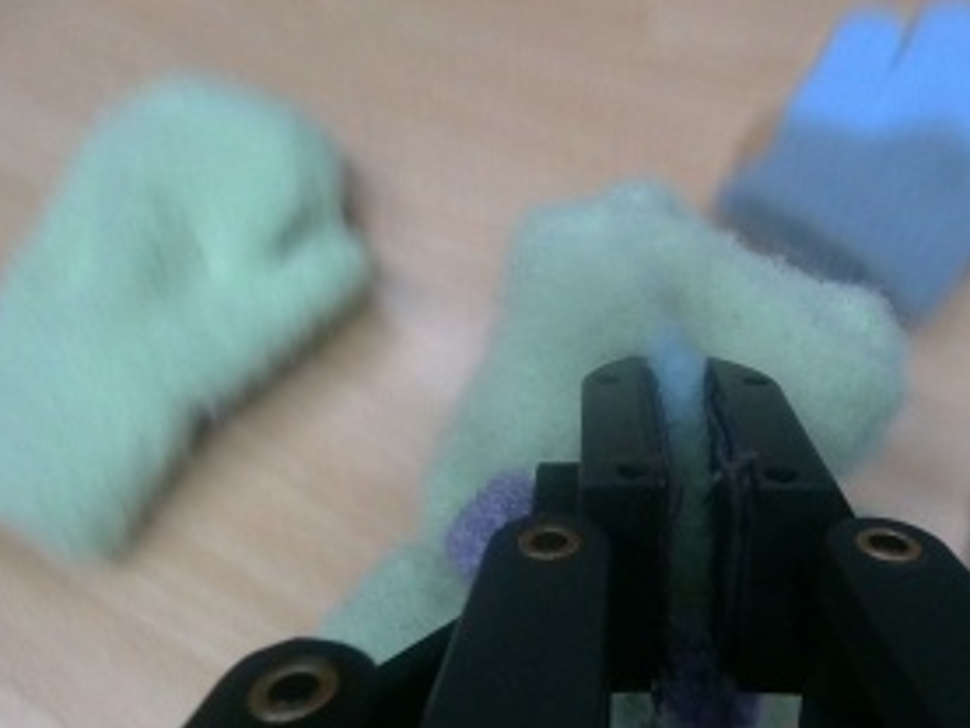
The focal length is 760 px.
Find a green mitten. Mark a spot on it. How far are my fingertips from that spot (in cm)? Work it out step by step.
Where the fingertips would meet: at (657, 435), depth ≈ 11.2 cm
Green mitten: at (187, 260), depth ≈ 17.0 cm
Ahead = object depth - fingertip depth = 17.0 - 11.2 = 5.8 cm
Right of the fingertips ≈ -10.1 cm
Down from the fingertips ≈ -3.6 cm
Total distance = √(ahead² + right² + down²) = √(5.8² + (-10.1)² + (-3.6)²) = 12.2 cm
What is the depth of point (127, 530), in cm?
15.2
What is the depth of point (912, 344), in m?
0.179
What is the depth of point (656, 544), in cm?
7.5
